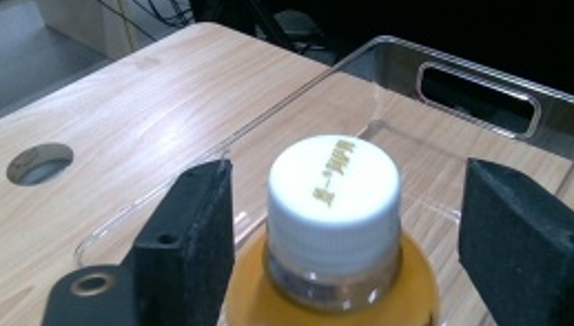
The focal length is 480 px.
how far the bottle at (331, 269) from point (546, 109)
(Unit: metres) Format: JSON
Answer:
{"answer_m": 0.262}
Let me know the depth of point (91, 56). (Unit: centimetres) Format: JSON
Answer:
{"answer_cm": 173.8}
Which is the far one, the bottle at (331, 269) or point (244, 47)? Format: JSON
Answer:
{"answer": "point (244, 47)"}
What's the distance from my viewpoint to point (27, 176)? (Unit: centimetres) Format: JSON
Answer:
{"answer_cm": 37.1}
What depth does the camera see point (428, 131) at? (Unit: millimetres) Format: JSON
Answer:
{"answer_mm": 379}
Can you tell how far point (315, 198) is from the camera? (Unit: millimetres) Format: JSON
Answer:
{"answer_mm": 93}
